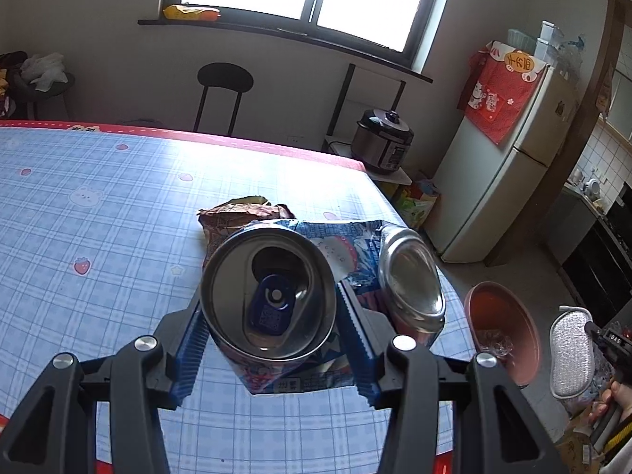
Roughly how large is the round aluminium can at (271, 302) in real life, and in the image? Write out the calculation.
Physical span ~ 5.1 cm
Edges: (227, 238), (309, 356)
Span in pixels = sqrt((309 - 227)**2 + (356 - 238)**2) = 144 px
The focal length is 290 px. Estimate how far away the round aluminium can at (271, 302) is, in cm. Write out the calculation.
Distance = focal length * physical span / span in pixels = 290 * 5.1 / 144 = 10.3 cm
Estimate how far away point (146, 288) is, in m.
0.33
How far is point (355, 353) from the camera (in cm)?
8.4
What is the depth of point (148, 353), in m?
0.07
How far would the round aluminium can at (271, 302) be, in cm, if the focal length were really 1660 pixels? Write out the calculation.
Distance = focal length * physical span / span in pixels = 1660 * 5.1 / 144 = 58.8 cm
